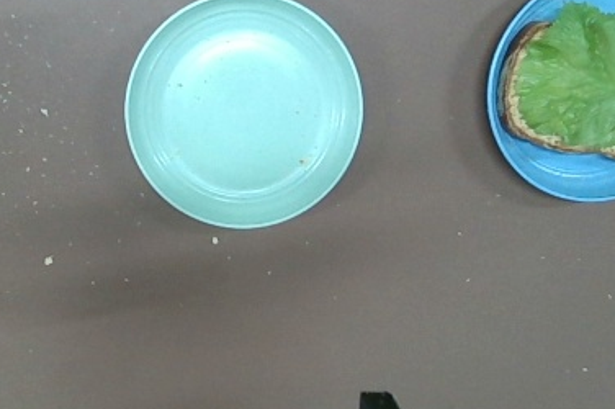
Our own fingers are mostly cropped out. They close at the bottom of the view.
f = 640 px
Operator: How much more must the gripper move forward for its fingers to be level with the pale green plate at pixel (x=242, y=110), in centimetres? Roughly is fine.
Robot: Counting only the direction the gripper points, the pale green plate at pixel (x=242, y=110) is ahead of the jaw tips by 39 centimetres.
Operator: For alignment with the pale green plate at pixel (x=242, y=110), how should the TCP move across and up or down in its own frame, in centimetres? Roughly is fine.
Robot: In the gripper's own frame, pointing the fingers straight at the pale green plate at pixel (x=242, y=110) calls for a shift of 3 centimetres right and 8 centimetres up.
